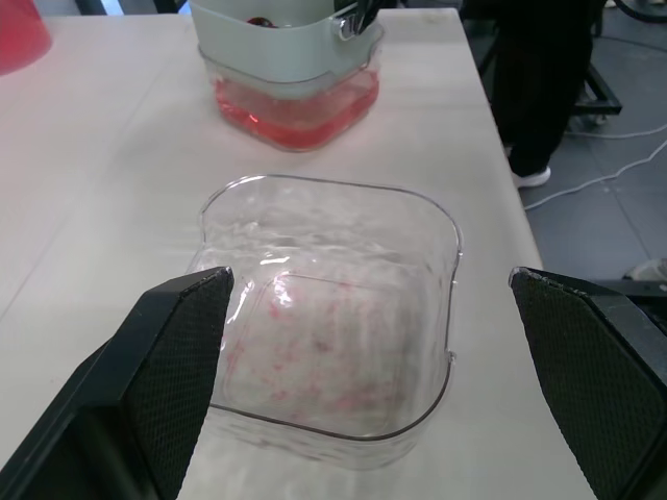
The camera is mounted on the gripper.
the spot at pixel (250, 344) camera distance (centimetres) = 26.9
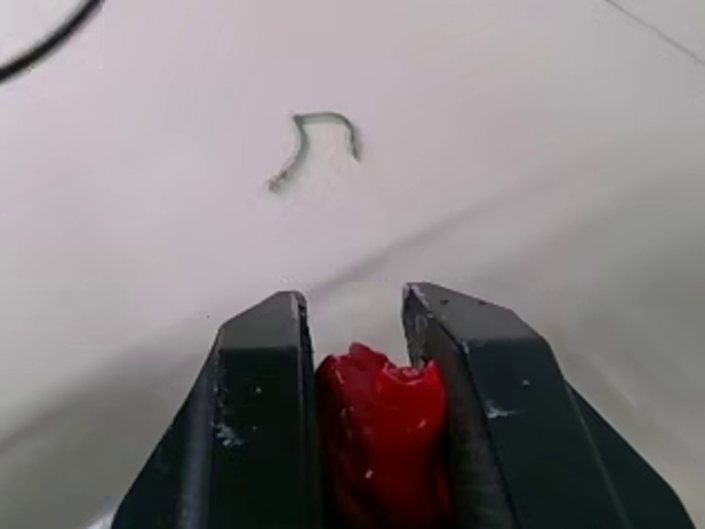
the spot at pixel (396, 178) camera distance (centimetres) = 37.4
